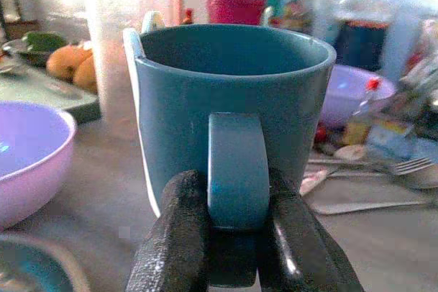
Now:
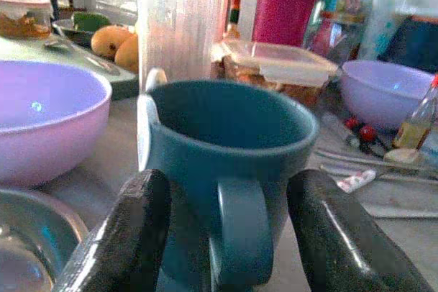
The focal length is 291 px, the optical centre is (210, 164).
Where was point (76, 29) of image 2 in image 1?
[29, 50]
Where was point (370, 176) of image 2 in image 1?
[322, 176]
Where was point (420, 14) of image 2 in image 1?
[356, 17]
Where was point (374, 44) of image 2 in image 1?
hidden
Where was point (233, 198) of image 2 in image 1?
moved
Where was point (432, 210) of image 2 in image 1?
[374, 201]
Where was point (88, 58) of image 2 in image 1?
[46, 84]
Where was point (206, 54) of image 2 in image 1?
hidden
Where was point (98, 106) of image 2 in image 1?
[64, 146]
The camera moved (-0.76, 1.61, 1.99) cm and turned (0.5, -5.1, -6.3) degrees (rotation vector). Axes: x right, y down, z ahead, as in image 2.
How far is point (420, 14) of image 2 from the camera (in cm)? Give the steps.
Match in image 1: (356, 17)
Lens distortion: small
Without the rotation = (356, 17) rotated by (-0.5, 5.1, 6.3) degrees = (406, 32)
Parallax in y = 32 − 14 = 18 px
Pixels from centre = 32 − 164 = -132 px
Depth = (focal length × move down − pixels from centre × move ahead) / parallax = (291 × 1.61 − (-132) × 1.99) / 18 = (468.51 − (-262.68)) / 18 = 731.19 / 18 = 40.6 cm
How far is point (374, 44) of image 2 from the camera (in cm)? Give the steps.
Match in image 1: hidden, so can't triangulate
Estimated depth ≈ 45.4 cm
